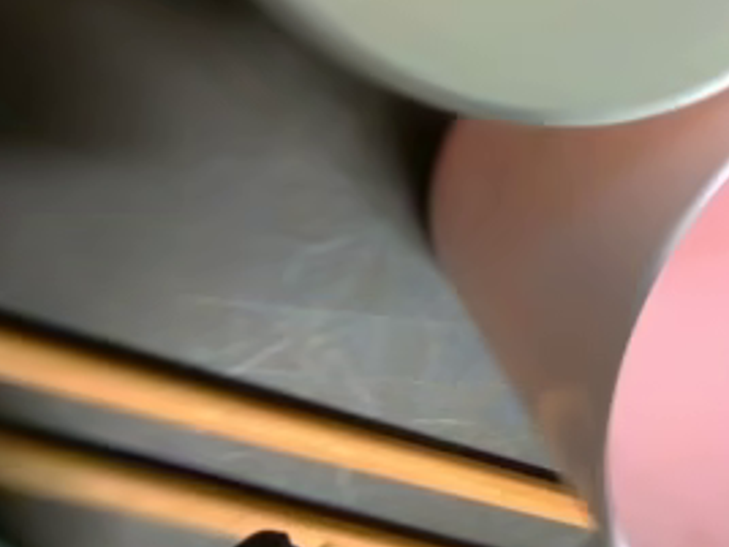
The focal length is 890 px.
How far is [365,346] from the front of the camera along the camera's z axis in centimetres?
17.3

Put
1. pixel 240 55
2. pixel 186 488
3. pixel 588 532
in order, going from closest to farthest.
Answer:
pixel 240 55
pixel 186 488
pixel 588 532

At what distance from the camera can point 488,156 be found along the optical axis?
0.140 metres

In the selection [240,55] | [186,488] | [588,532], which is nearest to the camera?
[240,55]

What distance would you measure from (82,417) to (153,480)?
18 mm

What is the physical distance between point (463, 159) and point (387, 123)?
17 millimetres

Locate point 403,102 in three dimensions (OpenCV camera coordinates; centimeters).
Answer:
(0.8, -3.0, 15.8)

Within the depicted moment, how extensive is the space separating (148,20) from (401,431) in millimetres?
90

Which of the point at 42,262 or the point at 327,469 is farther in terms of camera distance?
the point at 327,469

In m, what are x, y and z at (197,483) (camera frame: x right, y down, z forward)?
(-0.030, 0.039, 0.174)

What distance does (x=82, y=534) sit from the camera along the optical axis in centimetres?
17.1

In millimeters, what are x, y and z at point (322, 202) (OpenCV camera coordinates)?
(-7, -13, 161)

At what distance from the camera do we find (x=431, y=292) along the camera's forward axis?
17.3 cm

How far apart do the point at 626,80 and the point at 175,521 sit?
0.131 m

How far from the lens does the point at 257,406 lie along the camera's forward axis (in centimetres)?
17.1

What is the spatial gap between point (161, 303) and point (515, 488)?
87 mm

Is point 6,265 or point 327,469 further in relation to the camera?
point 327,469

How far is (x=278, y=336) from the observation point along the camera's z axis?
0.168 metres

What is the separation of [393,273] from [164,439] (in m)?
0.050

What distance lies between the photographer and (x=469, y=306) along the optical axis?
151 millimetres

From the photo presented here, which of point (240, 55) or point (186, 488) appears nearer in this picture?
point (240, 55)

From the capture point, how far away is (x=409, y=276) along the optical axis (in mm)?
171

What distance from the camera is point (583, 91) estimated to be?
2.89 inches
